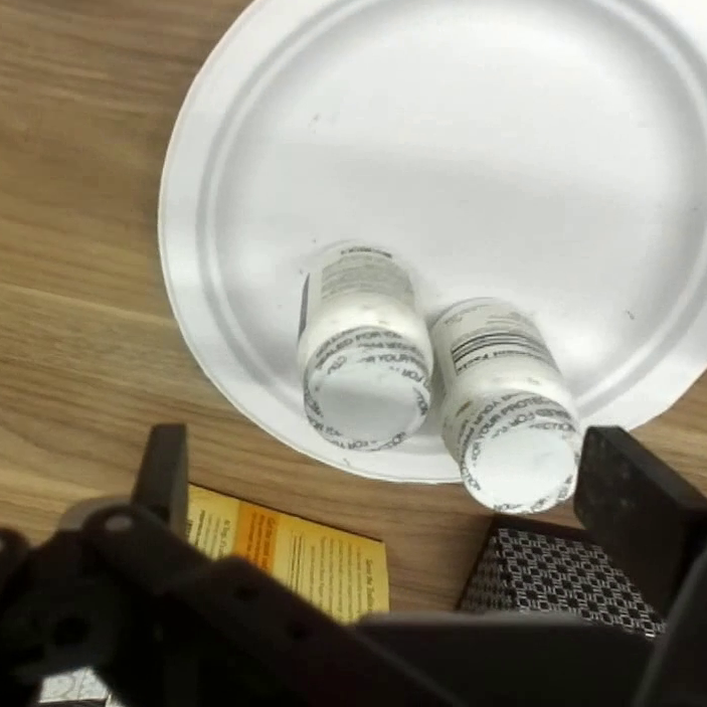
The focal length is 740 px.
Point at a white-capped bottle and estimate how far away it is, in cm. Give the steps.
Position in the image: (366, 358)
Opposite edges: (298, 346), (430, 346)
Apparent span = 430 − 298 = 132 px
True span ≈ 4.2 cm
Depth = focal length × true span / apparent span = 740 × 4.2 / 132 = 23.5 cm
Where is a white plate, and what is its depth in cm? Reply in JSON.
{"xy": [527, 130], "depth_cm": 26.4}
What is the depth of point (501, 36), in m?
0.248
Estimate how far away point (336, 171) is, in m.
0.279
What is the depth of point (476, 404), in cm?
24.2
